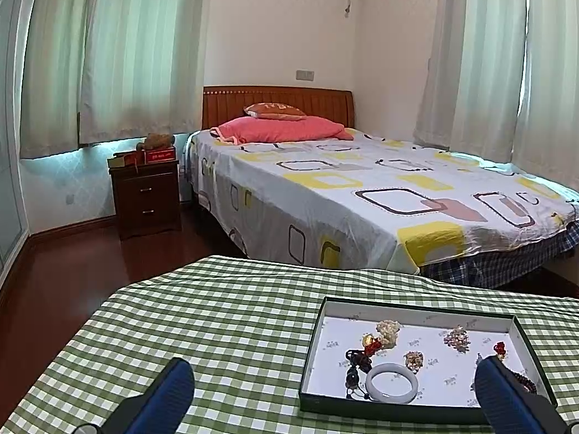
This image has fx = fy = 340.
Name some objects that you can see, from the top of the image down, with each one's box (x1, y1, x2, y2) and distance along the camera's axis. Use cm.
1. red pillow: [211, 116, 353, 144]; 204.5 cm
2. brown wooden nightstand: [109, 161, 181, 240]; 191.1 cm
3. jewelry tray: [299, 298, 557, 426]; 41.0 cm
4. black beaded bracelet: [345, 350, 372, 400]; 45.4 cm

